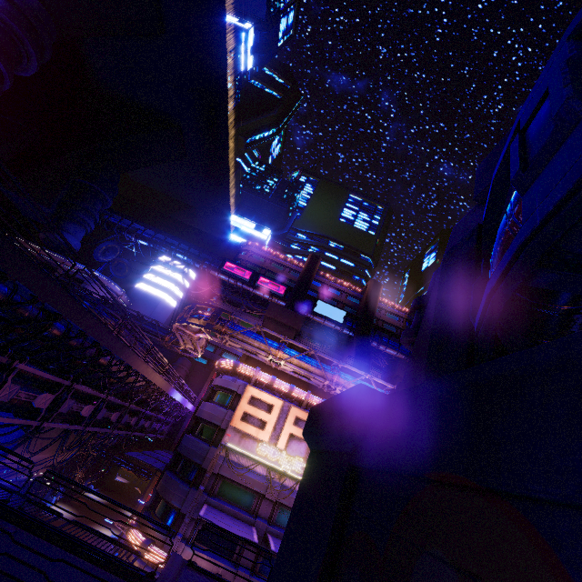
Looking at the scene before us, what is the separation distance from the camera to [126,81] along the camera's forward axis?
59875 millimetres

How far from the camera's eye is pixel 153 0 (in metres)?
45.4

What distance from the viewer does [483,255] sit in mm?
4867

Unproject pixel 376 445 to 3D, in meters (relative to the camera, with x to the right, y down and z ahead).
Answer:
(1.20, 2.15, 4.06)

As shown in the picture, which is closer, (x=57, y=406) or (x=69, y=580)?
(x=69, y=580)

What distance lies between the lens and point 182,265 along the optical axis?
63.2 m

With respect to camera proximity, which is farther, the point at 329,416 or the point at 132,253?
the point at 132,253

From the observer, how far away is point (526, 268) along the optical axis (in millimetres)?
2441

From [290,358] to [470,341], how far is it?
64.4ft

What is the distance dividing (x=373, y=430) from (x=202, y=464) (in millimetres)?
23328

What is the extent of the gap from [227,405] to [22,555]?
18625 mm

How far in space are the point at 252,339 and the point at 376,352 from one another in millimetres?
43179

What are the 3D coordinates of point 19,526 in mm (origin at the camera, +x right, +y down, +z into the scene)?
(-6012, 5227, 6445)

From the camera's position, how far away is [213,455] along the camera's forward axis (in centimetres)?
2311

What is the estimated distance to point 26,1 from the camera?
35406mm

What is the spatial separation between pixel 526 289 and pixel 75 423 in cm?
2522

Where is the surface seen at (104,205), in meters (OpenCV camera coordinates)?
(-37.33, -16.98, 58.12)

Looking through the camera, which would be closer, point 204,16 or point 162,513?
point 162,513

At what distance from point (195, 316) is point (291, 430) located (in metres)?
12.4

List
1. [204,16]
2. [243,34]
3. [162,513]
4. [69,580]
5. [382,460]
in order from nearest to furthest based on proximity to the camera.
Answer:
[382,460] → [69,580] → [162,513] → [204,16] → [243,34]

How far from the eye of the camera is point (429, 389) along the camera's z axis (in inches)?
133

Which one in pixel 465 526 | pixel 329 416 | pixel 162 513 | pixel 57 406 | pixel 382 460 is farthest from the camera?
pixel 162 513

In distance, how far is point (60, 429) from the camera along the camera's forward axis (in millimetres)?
23125
